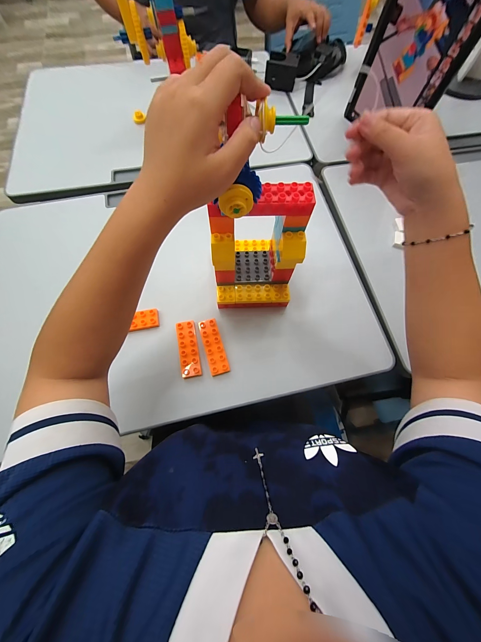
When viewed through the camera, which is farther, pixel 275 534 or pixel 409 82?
pixel 409 82

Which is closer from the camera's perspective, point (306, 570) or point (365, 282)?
point (306, 570)

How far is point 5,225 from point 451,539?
75.3 cm

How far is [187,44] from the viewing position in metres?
0.48

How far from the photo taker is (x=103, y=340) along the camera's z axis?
248 mm

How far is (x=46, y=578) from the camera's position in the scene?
5.82 inches

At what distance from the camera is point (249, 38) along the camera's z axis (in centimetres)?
193.8

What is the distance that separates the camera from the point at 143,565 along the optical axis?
0.16 meters

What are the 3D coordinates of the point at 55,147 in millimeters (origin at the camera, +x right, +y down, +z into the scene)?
(-453, -426, 592)

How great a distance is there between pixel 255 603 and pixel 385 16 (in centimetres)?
86.0

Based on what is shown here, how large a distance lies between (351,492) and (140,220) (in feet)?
0.94

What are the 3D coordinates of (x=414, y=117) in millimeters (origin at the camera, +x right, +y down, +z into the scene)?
(165, -192, 230)

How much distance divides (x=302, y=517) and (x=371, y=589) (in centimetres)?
5.5

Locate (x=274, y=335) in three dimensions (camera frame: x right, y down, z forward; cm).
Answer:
(6.0, 2.6, 43.0)

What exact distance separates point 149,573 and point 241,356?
0.932 ft

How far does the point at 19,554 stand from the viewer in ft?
0.51

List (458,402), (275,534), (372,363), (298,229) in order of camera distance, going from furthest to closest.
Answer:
(372,363) > (298,229) > (458,402) > (275,534)

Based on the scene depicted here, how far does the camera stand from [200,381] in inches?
15.63

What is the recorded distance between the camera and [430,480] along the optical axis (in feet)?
0.70

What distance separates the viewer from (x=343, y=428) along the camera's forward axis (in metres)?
0.77

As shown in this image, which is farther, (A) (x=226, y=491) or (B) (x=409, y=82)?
(B) (x=409, y=82)

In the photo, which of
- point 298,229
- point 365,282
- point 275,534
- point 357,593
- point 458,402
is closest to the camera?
point 357,593

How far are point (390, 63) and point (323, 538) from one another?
793 mm
